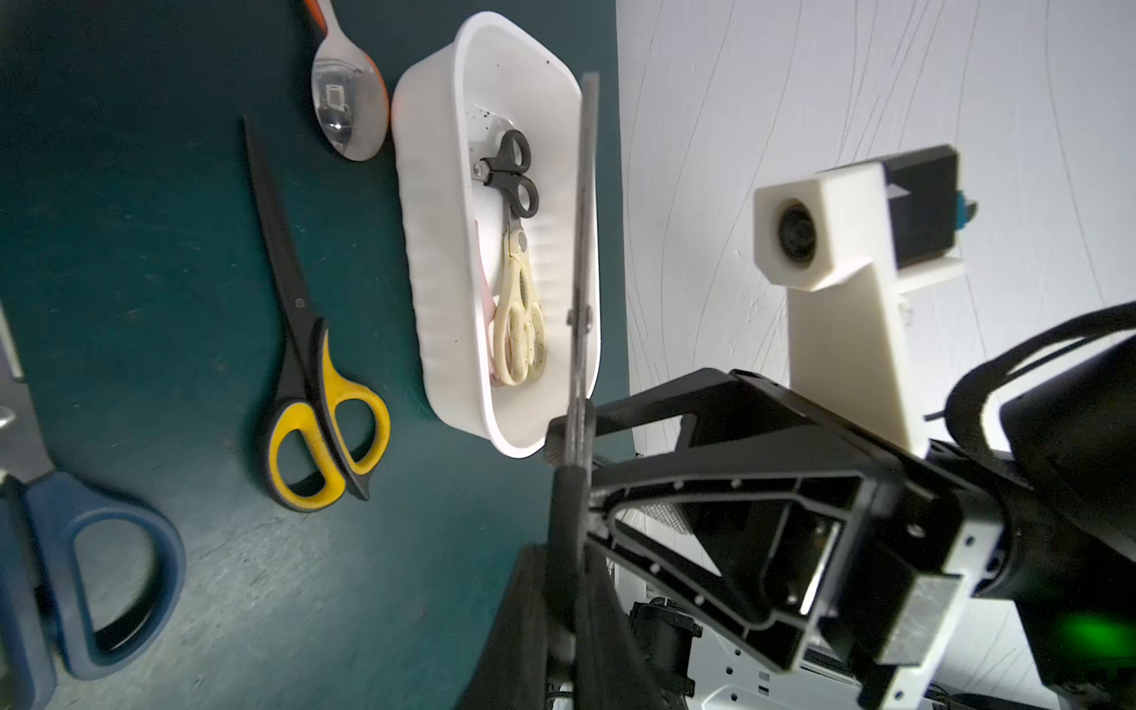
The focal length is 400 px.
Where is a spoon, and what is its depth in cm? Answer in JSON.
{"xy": [348, 106], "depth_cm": 19.9}
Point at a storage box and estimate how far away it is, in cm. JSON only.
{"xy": [430, 246], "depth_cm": 21.7}
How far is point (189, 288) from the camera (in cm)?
15.4
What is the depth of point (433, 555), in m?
0.273
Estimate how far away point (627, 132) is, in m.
0.584
